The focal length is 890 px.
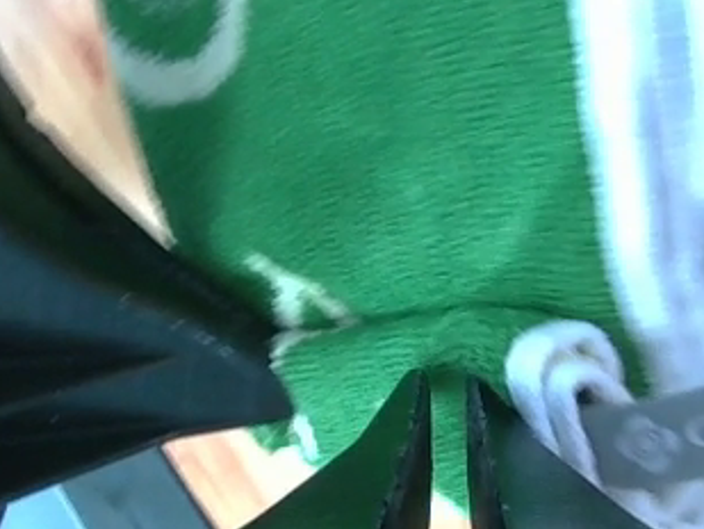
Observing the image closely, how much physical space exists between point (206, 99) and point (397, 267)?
5.0 cm

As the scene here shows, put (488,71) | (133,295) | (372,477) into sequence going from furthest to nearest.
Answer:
(133,295)
(488,71)
(372,477)

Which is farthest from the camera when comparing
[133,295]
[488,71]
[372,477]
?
[133,295]

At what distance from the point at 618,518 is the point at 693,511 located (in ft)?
0.146

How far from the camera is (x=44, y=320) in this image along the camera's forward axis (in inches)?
6.18

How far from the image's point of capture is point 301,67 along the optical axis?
0.484 feet

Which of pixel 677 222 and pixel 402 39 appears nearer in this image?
pixel 677 222

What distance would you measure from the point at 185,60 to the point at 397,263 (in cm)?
5.7

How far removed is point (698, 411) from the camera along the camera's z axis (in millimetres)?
109

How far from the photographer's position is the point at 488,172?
0.412 ft

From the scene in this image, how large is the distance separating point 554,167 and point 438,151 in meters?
0.021

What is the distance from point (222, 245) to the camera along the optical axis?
0.580 feet

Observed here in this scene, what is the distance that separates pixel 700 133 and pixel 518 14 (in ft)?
0.093

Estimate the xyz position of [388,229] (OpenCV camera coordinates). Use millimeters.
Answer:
(6, -6, 144)

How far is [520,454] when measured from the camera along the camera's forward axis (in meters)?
0.105

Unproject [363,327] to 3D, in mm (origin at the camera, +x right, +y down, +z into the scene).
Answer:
(2, 11, 159)

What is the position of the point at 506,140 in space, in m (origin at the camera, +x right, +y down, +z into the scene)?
(0.022, -0.017, 0.121)

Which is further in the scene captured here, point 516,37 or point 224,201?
point 224,201

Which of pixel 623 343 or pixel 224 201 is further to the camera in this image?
pixel 224 201

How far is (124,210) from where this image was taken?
0.180 m

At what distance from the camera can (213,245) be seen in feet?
0.587

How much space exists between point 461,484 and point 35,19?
0.200 metres

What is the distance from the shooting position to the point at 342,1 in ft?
0.448
